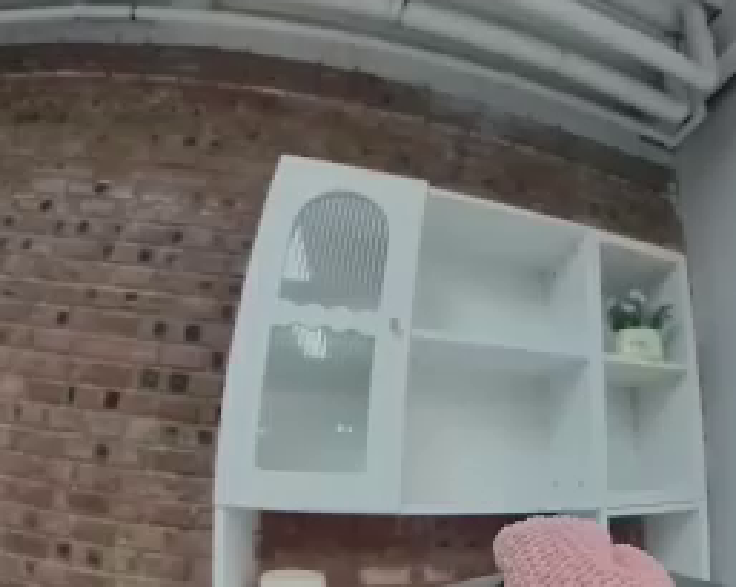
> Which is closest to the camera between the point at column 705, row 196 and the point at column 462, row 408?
The point at column 462, row 408
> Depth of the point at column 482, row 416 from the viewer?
1.017 meters
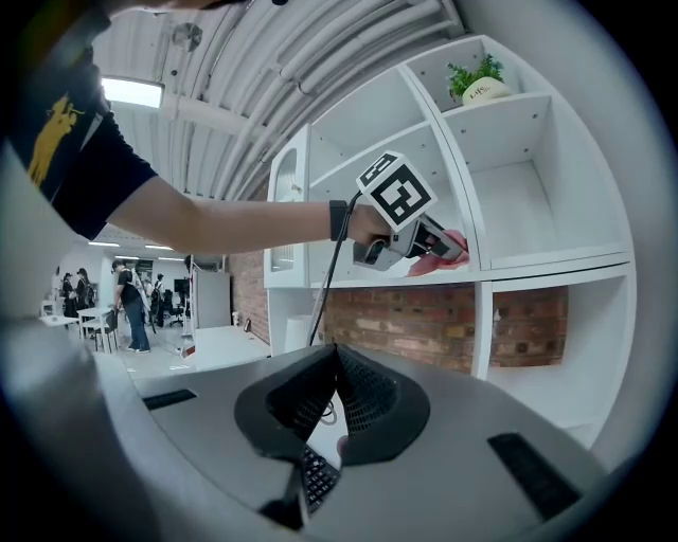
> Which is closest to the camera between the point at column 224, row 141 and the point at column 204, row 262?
The point at column 224, row 141
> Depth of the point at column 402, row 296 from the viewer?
0.574 meters
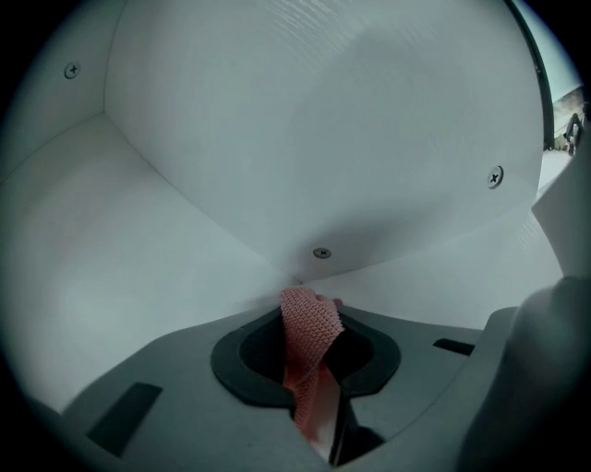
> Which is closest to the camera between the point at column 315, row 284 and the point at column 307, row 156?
The point at column 307, row 156
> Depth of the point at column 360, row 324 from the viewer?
0.065 meters
